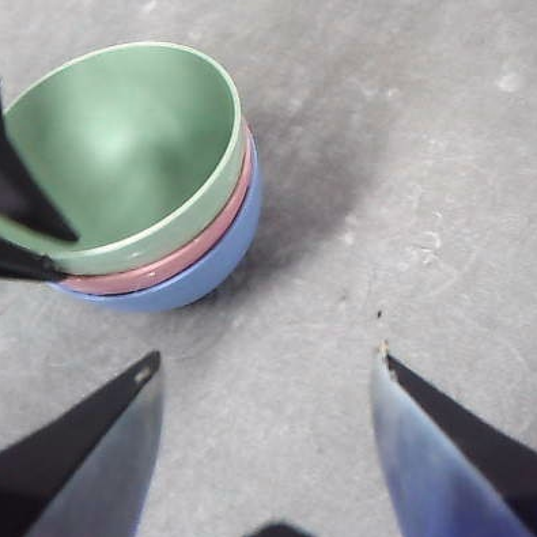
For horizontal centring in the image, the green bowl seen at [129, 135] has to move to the right.
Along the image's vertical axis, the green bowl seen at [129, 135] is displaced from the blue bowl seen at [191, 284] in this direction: up.
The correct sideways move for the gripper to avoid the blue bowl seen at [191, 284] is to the right.
